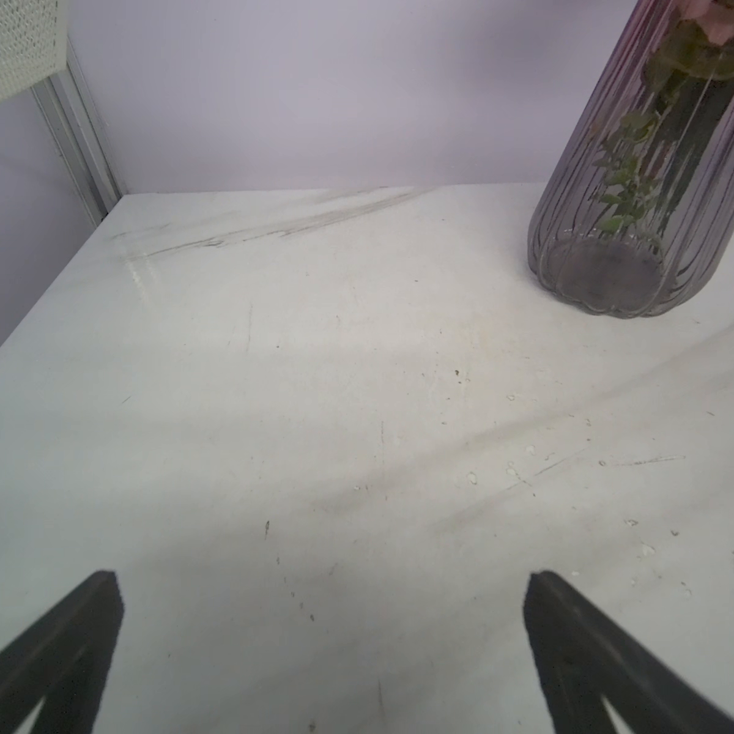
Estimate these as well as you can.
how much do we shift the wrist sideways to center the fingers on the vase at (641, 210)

16 cm right, more or less.

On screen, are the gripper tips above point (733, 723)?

Yes.

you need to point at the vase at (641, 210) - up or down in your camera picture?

I'd say up.

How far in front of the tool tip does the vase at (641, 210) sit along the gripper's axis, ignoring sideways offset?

Looks like 16 cm.

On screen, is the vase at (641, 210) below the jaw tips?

No.

